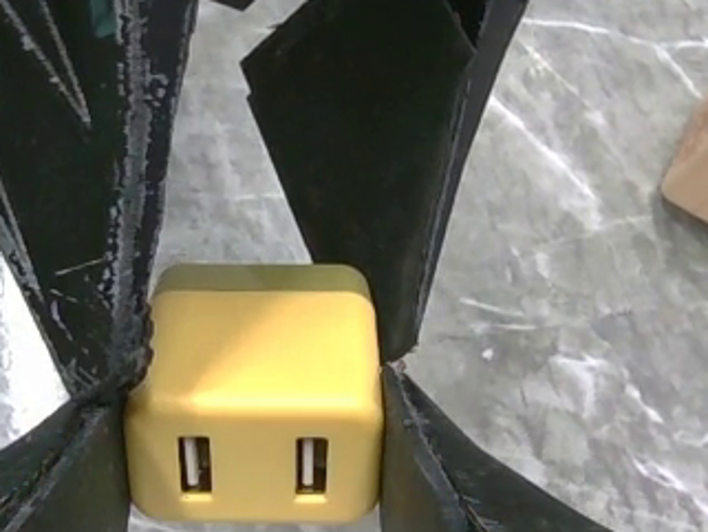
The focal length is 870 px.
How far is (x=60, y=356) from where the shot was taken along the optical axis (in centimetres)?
11.7

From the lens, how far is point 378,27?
0.176 m

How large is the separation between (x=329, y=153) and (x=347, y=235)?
18 mm

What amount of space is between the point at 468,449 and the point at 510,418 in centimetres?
23.0

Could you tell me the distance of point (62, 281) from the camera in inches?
4.52

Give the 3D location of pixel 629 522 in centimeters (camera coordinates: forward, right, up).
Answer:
(32.3, 10.0, -9.4)

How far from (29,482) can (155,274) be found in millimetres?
242

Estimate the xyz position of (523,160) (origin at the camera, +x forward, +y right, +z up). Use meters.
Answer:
(0.361, 0.069, 0.043)

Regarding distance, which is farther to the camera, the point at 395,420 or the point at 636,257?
the point at 636,257

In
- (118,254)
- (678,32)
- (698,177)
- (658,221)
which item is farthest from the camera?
(678,32)

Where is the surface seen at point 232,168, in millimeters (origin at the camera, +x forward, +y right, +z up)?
(346, -49, 39)

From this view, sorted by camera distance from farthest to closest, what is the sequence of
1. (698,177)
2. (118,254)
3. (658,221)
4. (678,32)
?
(678,32) → (658,221) → (698,177) → (118,254)

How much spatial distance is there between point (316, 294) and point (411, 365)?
0.194m

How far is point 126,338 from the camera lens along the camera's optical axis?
113 millimetres

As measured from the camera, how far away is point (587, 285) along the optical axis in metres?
0.348

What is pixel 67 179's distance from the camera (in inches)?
4.46

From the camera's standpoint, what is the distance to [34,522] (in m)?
0.086

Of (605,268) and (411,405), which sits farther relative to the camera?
(605,268)

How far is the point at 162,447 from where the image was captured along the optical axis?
127mm

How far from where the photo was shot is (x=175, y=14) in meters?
0.105

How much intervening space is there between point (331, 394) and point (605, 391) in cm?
23.2

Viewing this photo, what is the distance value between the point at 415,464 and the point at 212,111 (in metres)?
0.274

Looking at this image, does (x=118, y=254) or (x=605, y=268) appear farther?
(x=605, y=268)
